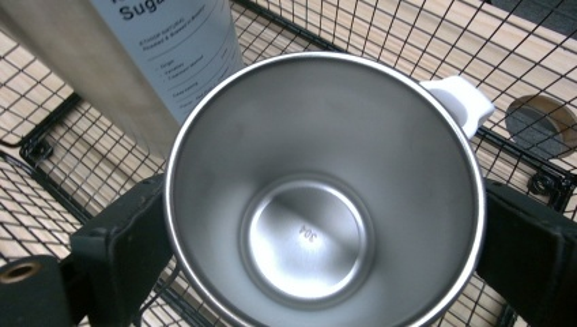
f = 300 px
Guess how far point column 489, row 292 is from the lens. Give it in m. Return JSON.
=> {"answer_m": 0.172}
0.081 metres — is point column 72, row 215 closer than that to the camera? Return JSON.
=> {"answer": false}
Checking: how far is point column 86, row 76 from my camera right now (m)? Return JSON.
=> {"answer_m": 0.114}
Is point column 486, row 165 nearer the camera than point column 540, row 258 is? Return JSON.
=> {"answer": false}
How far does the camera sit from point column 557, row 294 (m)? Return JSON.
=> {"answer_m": 0.060}
